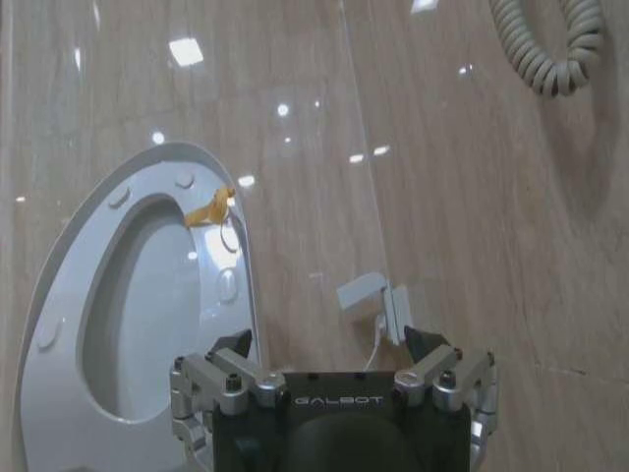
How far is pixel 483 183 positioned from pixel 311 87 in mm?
704

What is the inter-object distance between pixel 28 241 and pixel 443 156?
1077 millimetres

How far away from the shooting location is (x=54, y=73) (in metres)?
0.959

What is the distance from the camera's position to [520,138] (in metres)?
0.278

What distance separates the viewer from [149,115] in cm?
93.7

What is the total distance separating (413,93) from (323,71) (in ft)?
1.658

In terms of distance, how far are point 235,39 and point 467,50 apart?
0.814 m

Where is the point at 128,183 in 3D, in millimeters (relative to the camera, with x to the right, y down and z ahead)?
(-376, -83, 628)

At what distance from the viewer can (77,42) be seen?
3.192 ft

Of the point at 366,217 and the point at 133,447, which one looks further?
the point at 366,217

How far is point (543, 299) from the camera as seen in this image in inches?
10.78

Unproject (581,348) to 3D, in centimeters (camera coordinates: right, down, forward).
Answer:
(19.9, 6.2, 24.0)

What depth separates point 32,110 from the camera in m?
0.942

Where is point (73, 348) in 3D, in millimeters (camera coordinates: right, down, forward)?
(-391, 131, 504)

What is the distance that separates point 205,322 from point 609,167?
0.473 meters

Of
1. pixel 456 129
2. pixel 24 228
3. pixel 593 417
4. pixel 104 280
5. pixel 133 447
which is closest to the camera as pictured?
pixel 593 417

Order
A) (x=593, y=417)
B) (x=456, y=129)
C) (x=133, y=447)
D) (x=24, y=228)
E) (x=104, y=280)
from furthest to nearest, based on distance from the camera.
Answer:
(x=24, y=228)
(x=104, y=280)
(x=133, y=447)
(x=456, y=129)
(x=593, y=417)

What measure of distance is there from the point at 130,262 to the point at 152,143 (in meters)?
0.415

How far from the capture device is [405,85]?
1.794 feet

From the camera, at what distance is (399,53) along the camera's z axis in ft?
1.826

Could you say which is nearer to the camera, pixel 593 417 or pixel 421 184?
pixel 593 417

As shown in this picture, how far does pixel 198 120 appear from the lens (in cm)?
93.6

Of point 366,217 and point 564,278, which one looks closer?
point 564,278
